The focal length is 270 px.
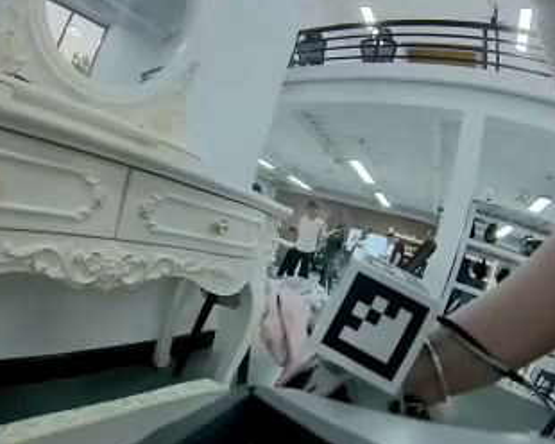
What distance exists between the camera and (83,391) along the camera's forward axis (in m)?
0.644

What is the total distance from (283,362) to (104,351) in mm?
646

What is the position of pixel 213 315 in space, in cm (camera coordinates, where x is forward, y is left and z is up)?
(124.8, 30.9, -46.4)

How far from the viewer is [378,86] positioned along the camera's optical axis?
8.963 feet

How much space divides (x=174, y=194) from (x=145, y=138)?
325mm

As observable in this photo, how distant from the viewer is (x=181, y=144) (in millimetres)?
863

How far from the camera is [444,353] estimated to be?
0.564 feet

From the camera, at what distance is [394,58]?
2.889m

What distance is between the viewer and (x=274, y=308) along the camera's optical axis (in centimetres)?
79.5

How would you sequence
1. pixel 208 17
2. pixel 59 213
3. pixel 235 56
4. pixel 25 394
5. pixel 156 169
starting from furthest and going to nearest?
pixel 235 56, pixel 208 17, pixel 25 394, pixel 156 169, pixel 59 213

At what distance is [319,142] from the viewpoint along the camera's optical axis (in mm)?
4421

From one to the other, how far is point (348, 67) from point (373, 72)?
31.6 cm

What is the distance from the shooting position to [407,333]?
146mm

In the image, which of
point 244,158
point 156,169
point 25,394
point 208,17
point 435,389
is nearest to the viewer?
point 435,389

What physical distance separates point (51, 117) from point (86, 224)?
15.9cm

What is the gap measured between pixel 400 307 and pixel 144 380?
1037 millimetres

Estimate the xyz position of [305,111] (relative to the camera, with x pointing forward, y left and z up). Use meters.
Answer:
(3.640, -0.396, 1.514)

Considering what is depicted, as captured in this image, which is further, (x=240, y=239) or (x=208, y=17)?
(x=208, y=17)

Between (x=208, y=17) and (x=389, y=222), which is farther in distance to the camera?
(x=389, y=222)

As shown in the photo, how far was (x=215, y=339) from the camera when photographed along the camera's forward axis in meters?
1.334

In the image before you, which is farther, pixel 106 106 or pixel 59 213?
pixel 106 106

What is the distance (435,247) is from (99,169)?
2.306 metres

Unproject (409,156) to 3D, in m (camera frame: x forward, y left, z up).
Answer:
(4.039, -2.040, 1.031)
